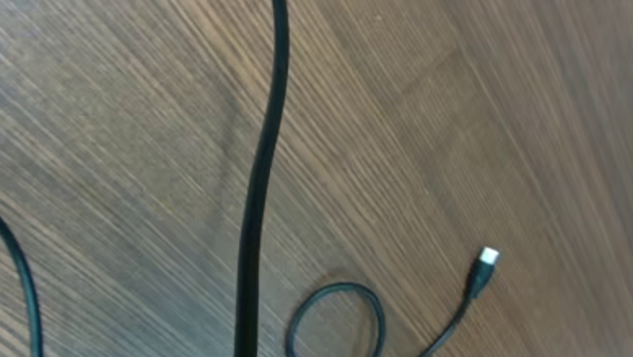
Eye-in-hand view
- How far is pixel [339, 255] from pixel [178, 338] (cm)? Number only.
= 8.3
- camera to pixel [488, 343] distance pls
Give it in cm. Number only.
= 32.5
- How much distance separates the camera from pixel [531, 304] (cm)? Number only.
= 33.6
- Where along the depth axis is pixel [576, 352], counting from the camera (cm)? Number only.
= 37.5
